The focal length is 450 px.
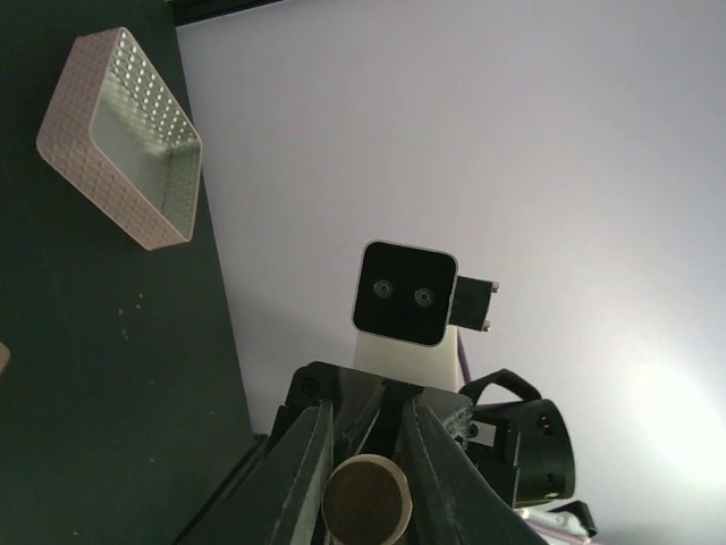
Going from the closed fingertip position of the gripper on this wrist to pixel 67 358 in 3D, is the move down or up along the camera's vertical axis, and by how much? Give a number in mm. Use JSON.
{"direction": "down", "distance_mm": 37}

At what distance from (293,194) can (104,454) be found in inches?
18.44

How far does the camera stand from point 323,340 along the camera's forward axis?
74.6cm

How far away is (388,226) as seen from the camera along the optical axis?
0.73 m

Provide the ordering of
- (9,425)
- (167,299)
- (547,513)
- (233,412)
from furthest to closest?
(233,412)
(167,299)
(547,513)
(9,425)

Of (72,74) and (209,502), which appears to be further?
(209,502)

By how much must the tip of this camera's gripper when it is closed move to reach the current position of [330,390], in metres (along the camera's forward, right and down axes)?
(0.081, -0.014, 0.013)

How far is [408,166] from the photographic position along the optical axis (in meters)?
0.72

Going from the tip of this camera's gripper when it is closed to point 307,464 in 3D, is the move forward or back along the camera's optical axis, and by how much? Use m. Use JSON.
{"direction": "back", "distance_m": 0.025}

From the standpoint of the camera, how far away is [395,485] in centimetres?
7.7

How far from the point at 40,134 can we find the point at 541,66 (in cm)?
67.3

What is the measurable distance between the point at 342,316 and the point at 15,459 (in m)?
0.48

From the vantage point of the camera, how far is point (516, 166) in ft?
2.31

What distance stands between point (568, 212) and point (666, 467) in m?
0.44

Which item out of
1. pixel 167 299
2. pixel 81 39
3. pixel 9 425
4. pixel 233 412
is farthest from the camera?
pixel 233 412

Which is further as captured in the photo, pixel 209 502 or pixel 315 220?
pixel 315 220

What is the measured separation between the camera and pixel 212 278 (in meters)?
0.67

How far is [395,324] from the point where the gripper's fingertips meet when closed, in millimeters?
102

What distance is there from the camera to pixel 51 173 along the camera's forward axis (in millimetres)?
390

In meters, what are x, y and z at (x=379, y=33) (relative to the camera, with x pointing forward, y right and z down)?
(0.717, 0.023, -0.392)

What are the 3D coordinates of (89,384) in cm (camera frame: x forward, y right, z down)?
(39.0, -24.5, 9.7)

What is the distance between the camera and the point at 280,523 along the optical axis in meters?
0.06

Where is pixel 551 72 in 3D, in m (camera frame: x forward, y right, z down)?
(0.692, 0.294, -0.319)

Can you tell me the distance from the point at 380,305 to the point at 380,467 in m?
0.12

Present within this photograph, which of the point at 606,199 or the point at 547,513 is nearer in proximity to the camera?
the point at 547,513

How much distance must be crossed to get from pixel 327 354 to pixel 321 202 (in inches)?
9.98

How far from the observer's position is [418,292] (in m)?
0.19
